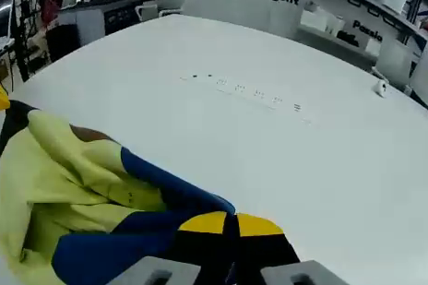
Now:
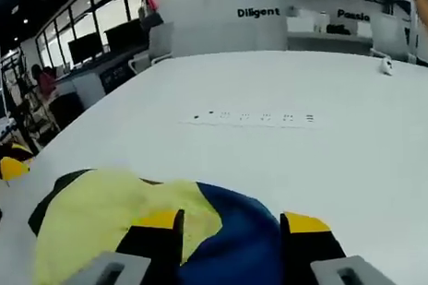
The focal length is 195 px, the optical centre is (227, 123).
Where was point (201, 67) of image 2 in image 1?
[208, 31]
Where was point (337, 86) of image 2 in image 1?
[330, 88]
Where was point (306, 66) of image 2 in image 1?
[308, 62]
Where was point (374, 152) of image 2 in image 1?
[345, 157]
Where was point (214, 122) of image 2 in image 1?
[208, 85]
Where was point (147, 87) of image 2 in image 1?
[151, 35]
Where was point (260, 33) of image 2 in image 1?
[273, 16]
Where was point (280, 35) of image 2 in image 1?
[291, 24]
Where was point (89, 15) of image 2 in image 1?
out of view
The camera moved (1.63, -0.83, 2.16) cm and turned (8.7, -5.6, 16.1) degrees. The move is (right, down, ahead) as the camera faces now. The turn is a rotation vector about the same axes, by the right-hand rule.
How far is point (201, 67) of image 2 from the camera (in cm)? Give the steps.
In image 1: (208, 31)
Lens distortion: too large to triangulate
Depth ~ 74.1 cm
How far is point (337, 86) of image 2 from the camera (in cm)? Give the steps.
In image 1: (330, 88)
Lens distortion: too large to triangulate
Depth ~ 45.7 cm
